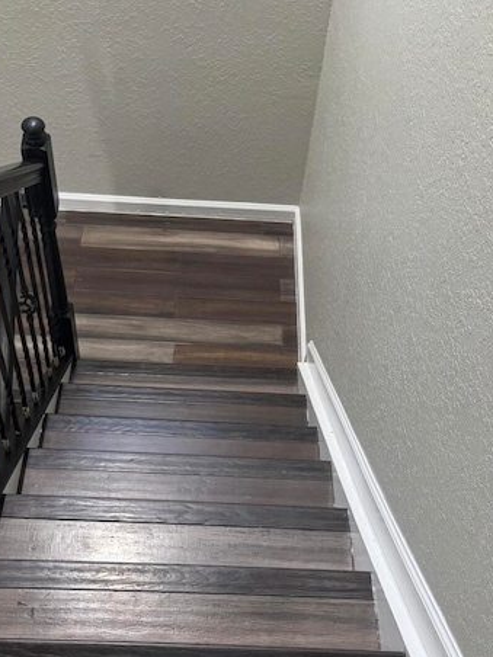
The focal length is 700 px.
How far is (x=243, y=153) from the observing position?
11.4 feet

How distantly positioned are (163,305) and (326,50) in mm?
1309

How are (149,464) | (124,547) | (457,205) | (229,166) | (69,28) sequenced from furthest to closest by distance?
(229,166) > (69,28) > (149,464) > (124,547) > (457,205)

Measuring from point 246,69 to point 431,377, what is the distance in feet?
7.15

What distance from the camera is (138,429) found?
7.82 feet

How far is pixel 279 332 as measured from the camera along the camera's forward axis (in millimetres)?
3355

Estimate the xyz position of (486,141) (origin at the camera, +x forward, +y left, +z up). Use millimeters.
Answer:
(1116, -363, 279)

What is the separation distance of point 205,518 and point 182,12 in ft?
6.77

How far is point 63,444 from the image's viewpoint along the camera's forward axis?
7.61 ft

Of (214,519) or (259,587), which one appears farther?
(214,519)

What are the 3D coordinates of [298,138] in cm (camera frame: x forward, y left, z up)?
(339, -24, 87)

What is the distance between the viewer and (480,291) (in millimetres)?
1112

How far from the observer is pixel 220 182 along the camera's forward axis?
3622mm

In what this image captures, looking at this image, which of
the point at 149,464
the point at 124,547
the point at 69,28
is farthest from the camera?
the point at 69,28

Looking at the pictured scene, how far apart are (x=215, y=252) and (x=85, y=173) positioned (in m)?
0.75

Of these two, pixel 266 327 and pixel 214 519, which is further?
pixel 266 327

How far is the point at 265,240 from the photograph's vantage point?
3.69 metres

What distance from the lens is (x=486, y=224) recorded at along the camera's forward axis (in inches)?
43.5

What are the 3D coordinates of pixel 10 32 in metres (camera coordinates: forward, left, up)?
(2.95, 0.96, 1.20)

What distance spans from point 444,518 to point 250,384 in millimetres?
1920

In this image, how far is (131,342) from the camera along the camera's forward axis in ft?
10.6

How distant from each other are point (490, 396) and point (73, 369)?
2140mm
